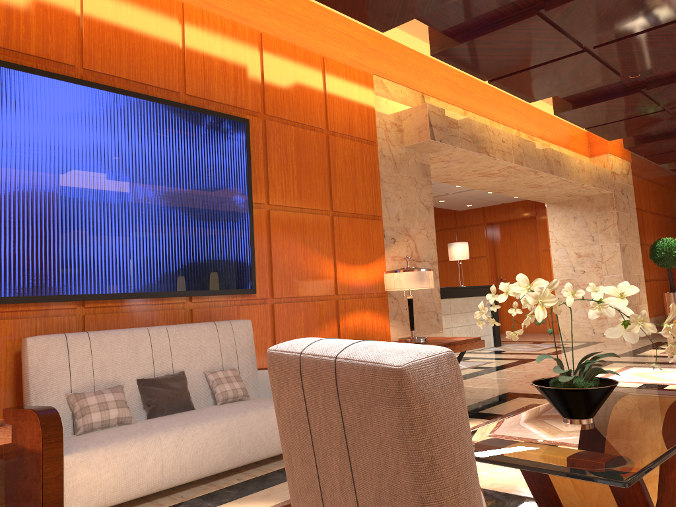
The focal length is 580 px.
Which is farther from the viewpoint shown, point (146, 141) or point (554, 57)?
point (554, 57)

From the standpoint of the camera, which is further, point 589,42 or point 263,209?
point 589,42

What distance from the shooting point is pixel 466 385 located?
662cm

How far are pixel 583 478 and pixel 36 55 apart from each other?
3.78 m

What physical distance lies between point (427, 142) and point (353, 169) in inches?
45.2

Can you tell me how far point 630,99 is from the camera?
23.6 ft

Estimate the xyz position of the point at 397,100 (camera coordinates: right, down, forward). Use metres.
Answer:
(0.68, -1.48, 6.71)

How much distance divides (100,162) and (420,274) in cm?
278

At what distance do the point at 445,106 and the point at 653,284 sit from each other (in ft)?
28.5

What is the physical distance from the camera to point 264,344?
188 inches

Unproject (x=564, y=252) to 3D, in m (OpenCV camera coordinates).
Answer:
(4.47, 0.44, 11.54)

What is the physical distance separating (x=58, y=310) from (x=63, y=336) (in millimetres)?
308

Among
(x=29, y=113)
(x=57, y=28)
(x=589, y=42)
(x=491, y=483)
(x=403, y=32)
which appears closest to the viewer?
(x=491, y=483)

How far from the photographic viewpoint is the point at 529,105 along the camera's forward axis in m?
9.42

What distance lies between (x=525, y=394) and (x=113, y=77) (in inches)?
185

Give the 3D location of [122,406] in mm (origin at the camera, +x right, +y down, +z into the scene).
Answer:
(-1233, 1012, 3346)

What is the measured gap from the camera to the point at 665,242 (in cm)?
1226

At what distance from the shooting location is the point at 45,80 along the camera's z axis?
12.1 feet

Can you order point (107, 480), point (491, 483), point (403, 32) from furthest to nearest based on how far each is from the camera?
1. point (403, 32)
2. point (491, 483)
3. point (107, 480)

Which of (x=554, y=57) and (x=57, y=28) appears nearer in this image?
(x=57, y=28)

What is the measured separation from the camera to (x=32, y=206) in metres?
3.53

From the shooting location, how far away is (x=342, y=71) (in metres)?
5.98

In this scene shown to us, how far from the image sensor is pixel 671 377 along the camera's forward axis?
630 centimetres
